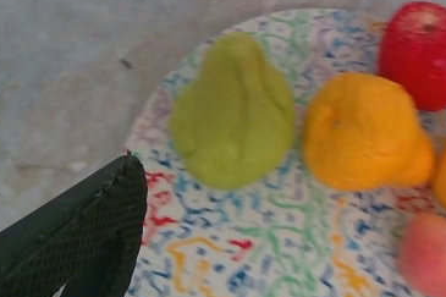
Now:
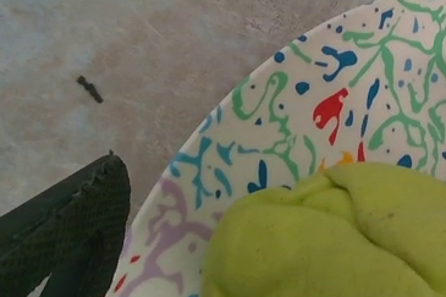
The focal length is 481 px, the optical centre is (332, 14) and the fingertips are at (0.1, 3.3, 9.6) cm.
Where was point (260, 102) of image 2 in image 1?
[201, 60]
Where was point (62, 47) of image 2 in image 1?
[114, 48]
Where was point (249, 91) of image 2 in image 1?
[196, 56]
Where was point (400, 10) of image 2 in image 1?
[270, 21]
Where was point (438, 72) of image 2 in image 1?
[293, 50]
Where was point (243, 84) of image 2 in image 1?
[193, 53]
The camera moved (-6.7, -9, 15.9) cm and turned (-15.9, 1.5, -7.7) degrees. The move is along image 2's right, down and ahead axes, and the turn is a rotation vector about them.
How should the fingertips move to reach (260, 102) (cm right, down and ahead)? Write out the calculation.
In image 1: (201, 60)
Lens distortion: small
Corrected for the turn = (201, 60) rotated by (15.9, -1.5, 7.7) degrees = (189, -94)
Disparity in y = -94 - 102 = -196 px
Pixels from centre = -94 - 14 = -108 px
Depth = (focal length · move down - pixels from centre · move ahead) / disparity = (481 · (-9) - (-108) · 15.9) / (-196) = (-4329 - (-1717.2)) / (-196) = -2611.8 / (-196) = 13.3 cm
Right of the camera = (x - centre x) · depth / focal length = (260 - 332) · 13.3 / 481 = -2.0 cm
Down from the camera = (y - centre y) · depth / focal length = (102 - 14) · 13.3 / 481 = 2.4 cm
Offset = (right, down, depth) - fingertips = (-2.0, 2.4, 13.3) - (0.1, 3.3, 9.6) = (-2.1, -0.9, 3.7) cm
Would the fingertips close on that exact spot? no
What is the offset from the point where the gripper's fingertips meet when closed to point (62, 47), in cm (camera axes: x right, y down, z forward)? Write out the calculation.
In image 1: (114, 48)
Lens distortion: small
Corrected for the turn = (114, 48) rotated by (15.9, -1.5, 7.7) degrees = (99, -119)
Disparity in y = -119 - 47 = -166 px
Pixels from centre = -119 - 14 = -133 px
Depth = (focal length · move down - pixels from centre · move ahead) / disparity = (481 · (-9) - (-133) · 15.9) / (-166) = (-4329 - (-2114.7)) / (-166) = -2214.3 / (-166) = 13.3 cm
Right of the camera = (x - centre x) · depth / focal length = (62 - 332) · 13.3 / 481 = -7.5 cm
Down from the camera = (y - centre y) · depth / focal length = (47 - 14) · 13.3 / 481 = 0.9 cm
Offset = (right, down, depth) - fingertips = (-7.5, 0.9, 13.3) - (0.1, 3.3, 9.6) = (-7.6, -2.4, 3.7) cm
Would the fingertips close on that exact spot? no
